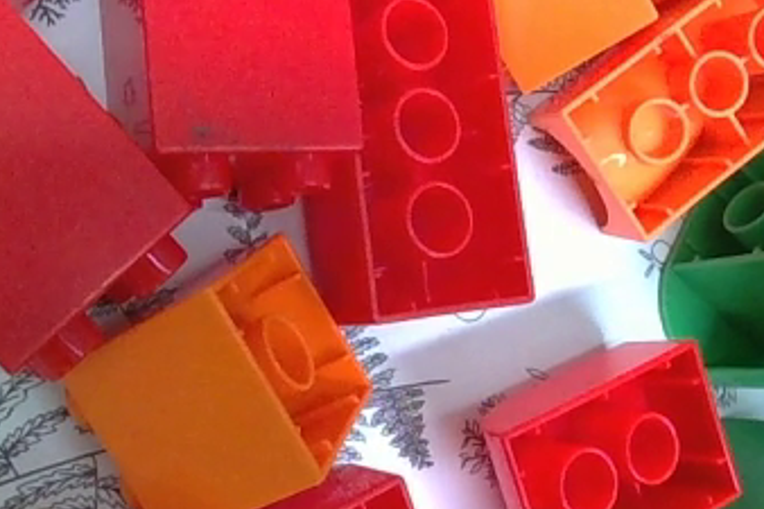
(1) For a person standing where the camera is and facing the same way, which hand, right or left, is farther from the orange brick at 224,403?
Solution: right
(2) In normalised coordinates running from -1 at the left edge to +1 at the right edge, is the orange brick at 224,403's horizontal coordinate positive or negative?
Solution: negative
